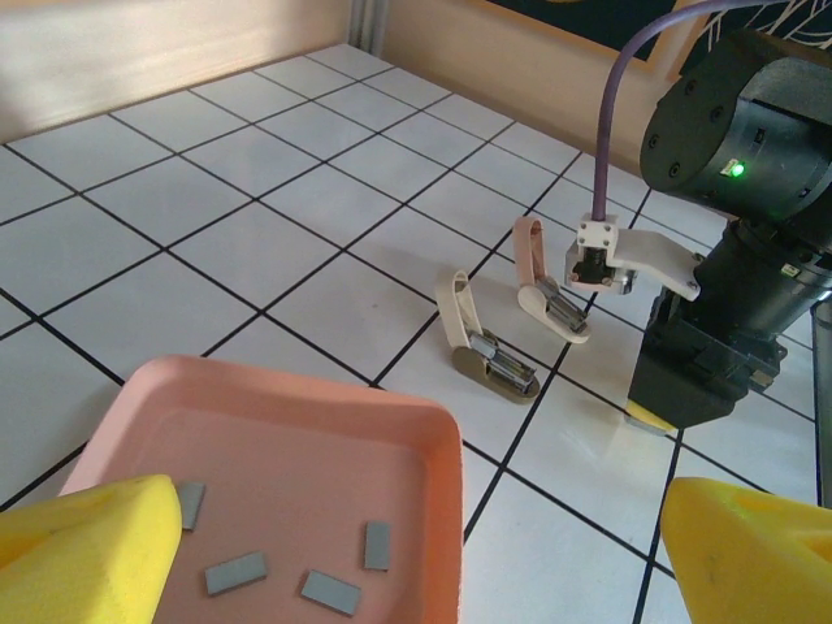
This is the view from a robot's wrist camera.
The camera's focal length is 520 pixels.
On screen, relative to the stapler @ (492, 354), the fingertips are lower.
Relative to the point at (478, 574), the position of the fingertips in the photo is higher.
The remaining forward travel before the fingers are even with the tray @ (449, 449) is 6.3in.
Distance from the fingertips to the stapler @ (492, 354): 10.8in.
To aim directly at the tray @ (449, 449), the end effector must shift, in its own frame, down.
